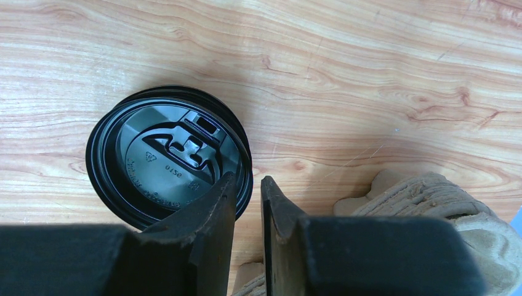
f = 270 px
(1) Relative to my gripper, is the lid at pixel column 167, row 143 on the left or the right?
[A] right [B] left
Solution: B
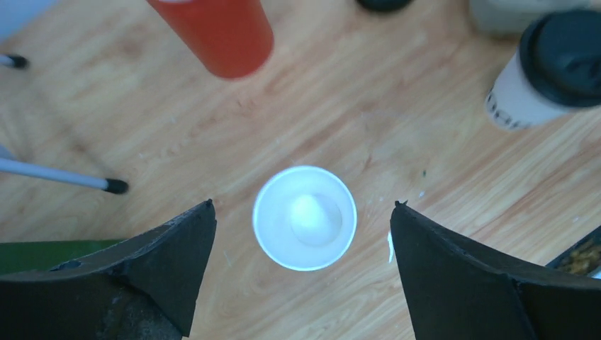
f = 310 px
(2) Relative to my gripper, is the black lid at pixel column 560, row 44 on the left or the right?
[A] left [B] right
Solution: B
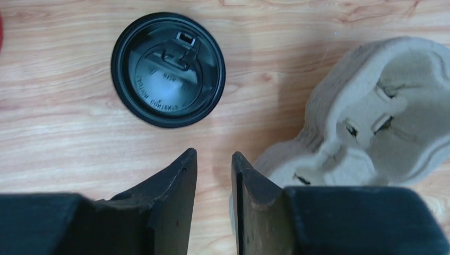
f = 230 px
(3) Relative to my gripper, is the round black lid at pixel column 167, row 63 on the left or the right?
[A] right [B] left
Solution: B
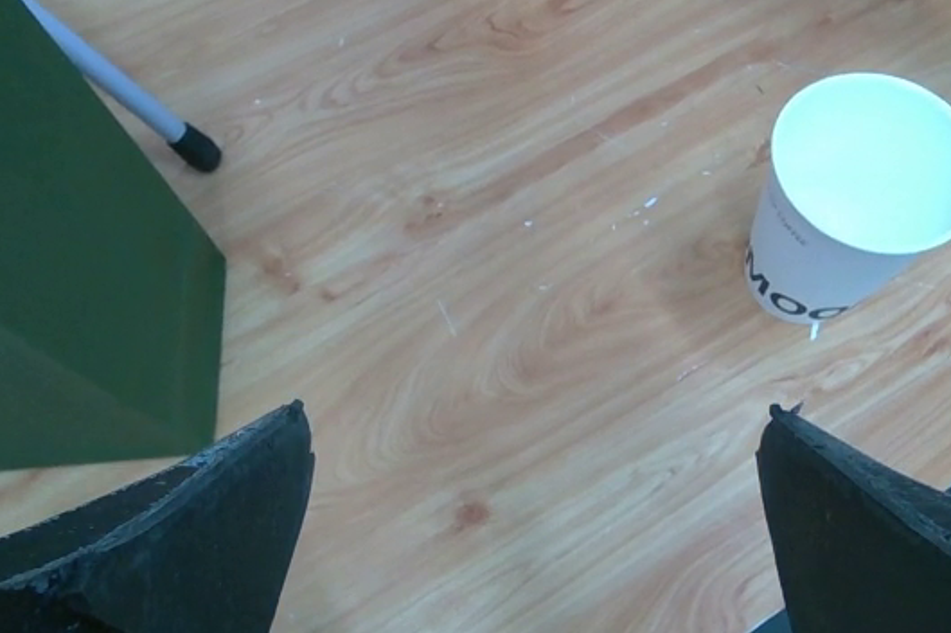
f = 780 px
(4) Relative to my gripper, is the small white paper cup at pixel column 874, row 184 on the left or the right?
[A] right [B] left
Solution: A
